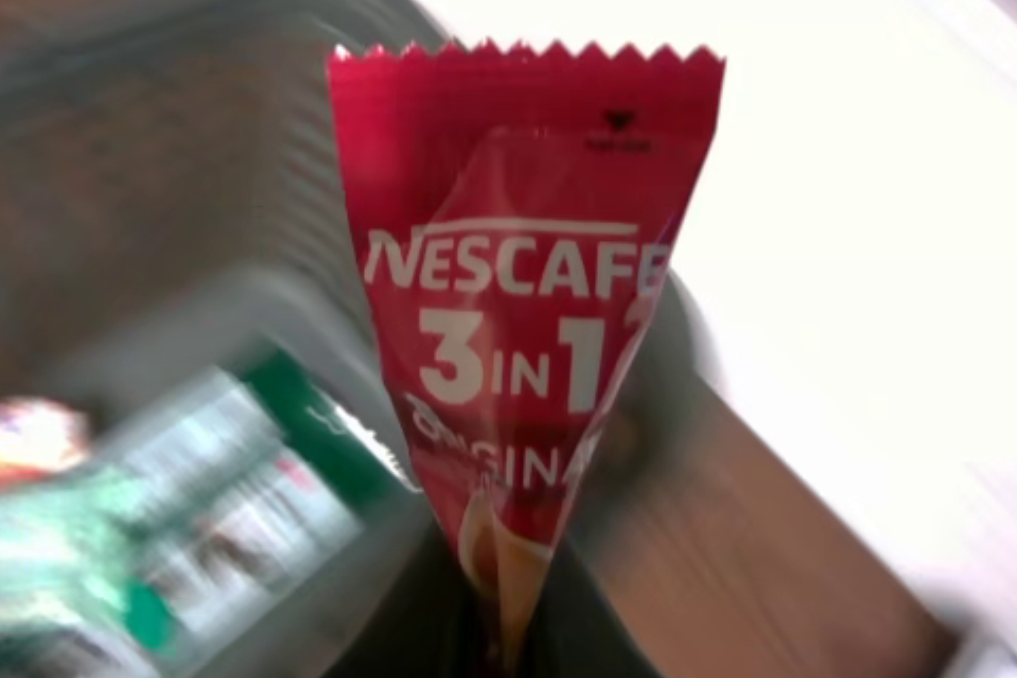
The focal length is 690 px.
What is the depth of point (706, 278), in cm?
58.8
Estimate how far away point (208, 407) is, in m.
0.45
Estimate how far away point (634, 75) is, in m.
0.07
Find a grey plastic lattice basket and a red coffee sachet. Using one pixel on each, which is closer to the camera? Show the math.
Grey plastic lattice basket: at (54, 176), depth ≈ 31.9 cm
Red coffee sachet: at (520, 153), depth ≈ 7.1 cm
Depths: 7.1 < 31.9
Closer: red coffee sachet
